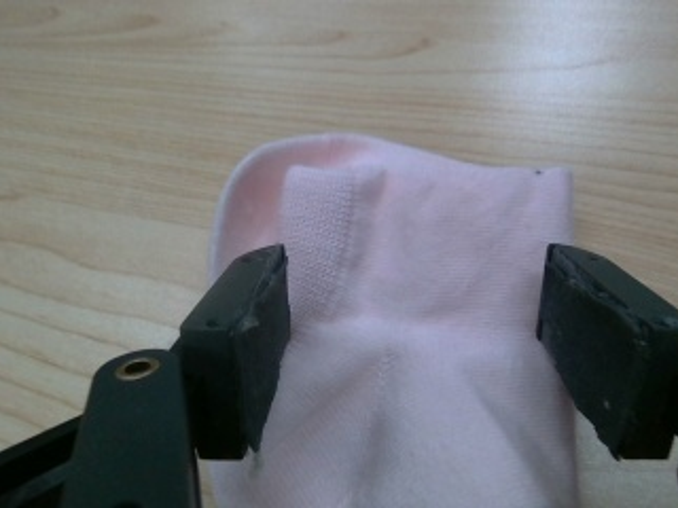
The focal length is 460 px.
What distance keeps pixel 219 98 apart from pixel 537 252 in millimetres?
127

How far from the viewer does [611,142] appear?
0.440ft

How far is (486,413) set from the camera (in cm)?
8.4

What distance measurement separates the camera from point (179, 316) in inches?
5.07

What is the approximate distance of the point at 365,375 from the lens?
0.092 meters

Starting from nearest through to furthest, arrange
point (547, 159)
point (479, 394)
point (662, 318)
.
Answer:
point (662, 318), point (479, 394), point (547, 159)

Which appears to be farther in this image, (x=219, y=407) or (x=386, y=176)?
(x=386, y=176)

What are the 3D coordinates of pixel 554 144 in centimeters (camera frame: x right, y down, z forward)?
(6.7, -3.4, 13.7)

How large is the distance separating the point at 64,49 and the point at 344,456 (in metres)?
0.204

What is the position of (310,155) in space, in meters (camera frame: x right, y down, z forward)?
(-0.007, -0.026, 0.122)

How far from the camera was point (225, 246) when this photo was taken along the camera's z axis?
0.113 m

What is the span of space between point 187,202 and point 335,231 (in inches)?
2.57

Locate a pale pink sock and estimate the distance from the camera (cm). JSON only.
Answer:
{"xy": [429, 307], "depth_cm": 9.8}

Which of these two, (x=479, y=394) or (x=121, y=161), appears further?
(x=121, y=161)

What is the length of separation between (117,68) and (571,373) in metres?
0.194

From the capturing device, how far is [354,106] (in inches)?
6.24

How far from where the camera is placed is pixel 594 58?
0.502 feet

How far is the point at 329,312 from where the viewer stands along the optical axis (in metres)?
0.101
